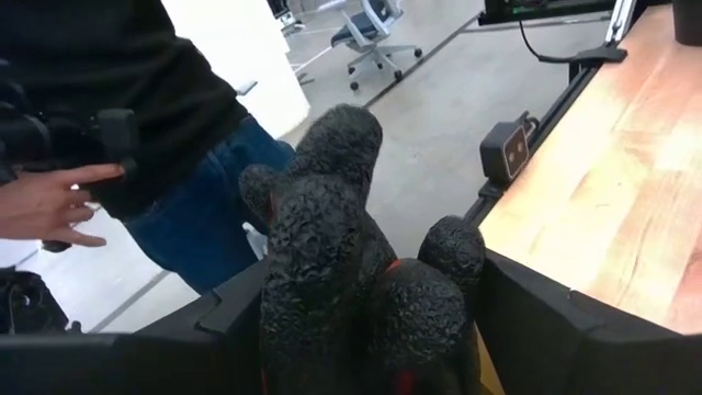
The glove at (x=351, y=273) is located 4.3 centimetres from the end effector's fingertips.
